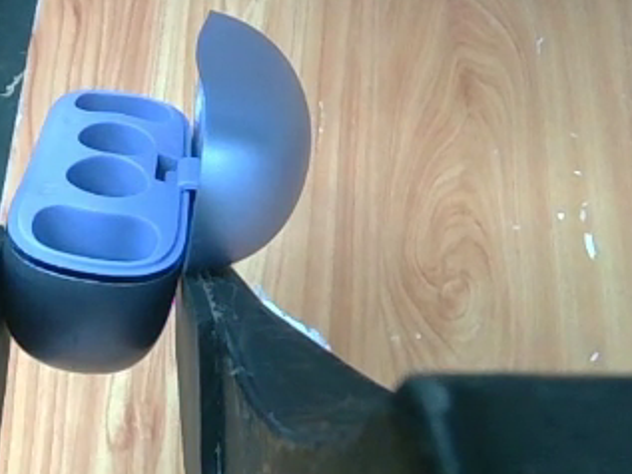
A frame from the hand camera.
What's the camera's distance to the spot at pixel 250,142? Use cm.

Approximately 11.9 cm.

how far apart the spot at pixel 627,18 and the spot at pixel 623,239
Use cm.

I get 8.9 cm.

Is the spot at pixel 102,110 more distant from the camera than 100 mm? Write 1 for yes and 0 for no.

1

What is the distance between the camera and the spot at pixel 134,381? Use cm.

29.6 cm from the camera.

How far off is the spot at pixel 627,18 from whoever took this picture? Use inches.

13.8 in or so.

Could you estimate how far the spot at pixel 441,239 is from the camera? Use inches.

12.6 in or so.

